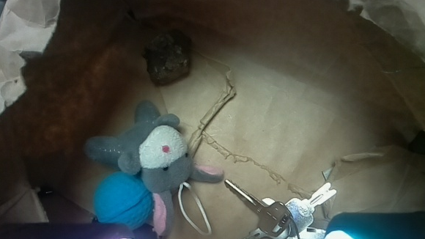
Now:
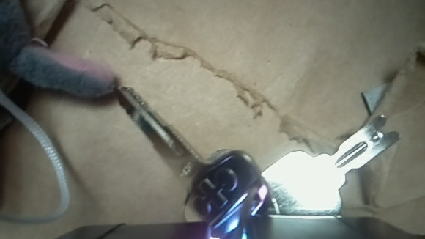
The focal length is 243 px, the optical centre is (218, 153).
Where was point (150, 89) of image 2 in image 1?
[234, 175]
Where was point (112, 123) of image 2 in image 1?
[220, 189]
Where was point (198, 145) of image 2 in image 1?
[255, 196]
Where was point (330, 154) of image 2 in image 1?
[308, 199]
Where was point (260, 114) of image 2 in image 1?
[279, 182]
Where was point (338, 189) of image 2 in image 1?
[312, 212]
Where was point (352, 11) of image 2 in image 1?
[317, 136]
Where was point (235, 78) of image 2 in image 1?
[268, 168]
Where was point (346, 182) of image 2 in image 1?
[315, 209]
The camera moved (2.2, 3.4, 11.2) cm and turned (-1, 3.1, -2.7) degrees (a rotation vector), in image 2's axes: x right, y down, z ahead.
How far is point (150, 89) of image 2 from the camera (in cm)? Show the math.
Same point in image 1: (234, 175)
Lens distortion: small
Without the rotation = (234, 175) rotated by (1, -3.1, 2.7) degrees = (220, 171)
Shift in y = 171 − 89 = 82 px
Pixels from centre = 171 − 153 = 18 px
Depth = (focal length × move down − pixels from centre × move ahead) / shift = (243 × 3.4 − 18 × 11.2) / 82 = (826.2 − 201.6) / 82 = 624.6 / 82 = 7.6 cm
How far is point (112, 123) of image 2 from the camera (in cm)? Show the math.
Same point in image 1: (220, 189)
Lens distortion: small
Without the rotation = (220, 189) rotated by (1, -3.1, 2.7) degrees = (205, 184)
Shift in x = 205 − 112 = 93 px
Pixels from centre = 205 − 218 = -13 px
Depth = (focal length × move right − pixels from centre × move ahead) / shift = (243 × 2.2 − (-13) × 11.2) / 93 = (534.6 − (-145.6)) / 93 = 680.2 / 93 = 7.3 cm
